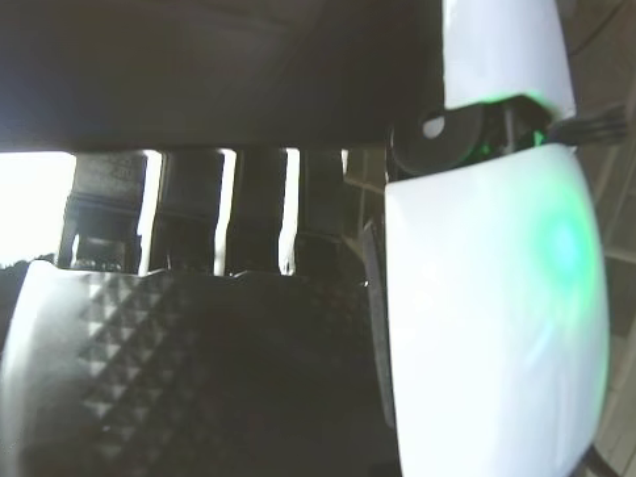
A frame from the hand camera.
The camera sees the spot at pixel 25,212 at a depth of 40.1 centimetres.
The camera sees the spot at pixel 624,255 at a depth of 205.3 centimetres.
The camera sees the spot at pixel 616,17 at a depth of 177.8 centimetres.
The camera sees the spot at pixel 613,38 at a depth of 181.9 centimetres.
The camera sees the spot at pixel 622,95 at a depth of 189.5 centimetres.
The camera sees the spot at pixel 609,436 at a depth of 234.1 centimetres.
